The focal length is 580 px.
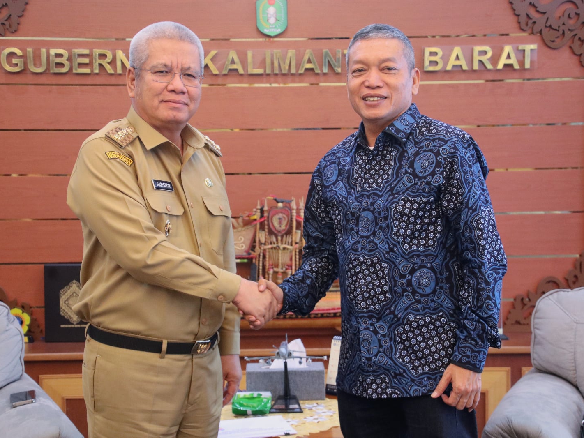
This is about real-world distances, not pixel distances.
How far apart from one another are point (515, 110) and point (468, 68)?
38 cm

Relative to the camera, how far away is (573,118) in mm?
3500

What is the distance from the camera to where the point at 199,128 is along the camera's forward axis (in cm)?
347

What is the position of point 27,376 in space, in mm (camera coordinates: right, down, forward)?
(-1117, 667, 2453)

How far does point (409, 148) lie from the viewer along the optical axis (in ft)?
5.47

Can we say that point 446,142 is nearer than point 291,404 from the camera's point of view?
Yes

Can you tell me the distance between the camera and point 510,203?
3523 millimetres

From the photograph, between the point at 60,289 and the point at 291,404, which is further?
the point at 60,289

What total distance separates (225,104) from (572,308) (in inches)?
84.4

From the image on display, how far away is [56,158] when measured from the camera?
3.41 meters

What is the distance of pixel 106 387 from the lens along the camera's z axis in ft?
5.60

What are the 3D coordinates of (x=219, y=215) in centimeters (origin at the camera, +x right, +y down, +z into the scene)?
(-24, -1, 192)

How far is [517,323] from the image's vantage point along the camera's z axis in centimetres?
352

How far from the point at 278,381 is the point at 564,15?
2682mm

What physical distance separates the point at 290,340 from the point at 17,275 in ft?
5.45

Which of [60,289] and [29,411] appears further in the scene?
[60,289]

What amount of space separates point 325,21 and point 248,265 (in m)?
1.51

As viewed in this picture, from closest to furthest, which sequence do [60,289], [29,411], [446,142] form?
[446,142]
[29,411]
[60,289]

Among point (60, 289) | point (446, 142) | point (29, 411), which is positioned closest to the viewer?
point (446, 142)

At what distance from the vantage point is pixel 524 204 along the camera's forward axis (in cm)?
352

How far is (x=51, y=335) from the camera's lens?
327 cm

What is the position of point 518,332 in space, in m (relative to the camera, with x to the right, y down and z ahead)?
(1.36, 0.68, 3.51)

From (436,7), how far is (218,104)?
142 centimetres
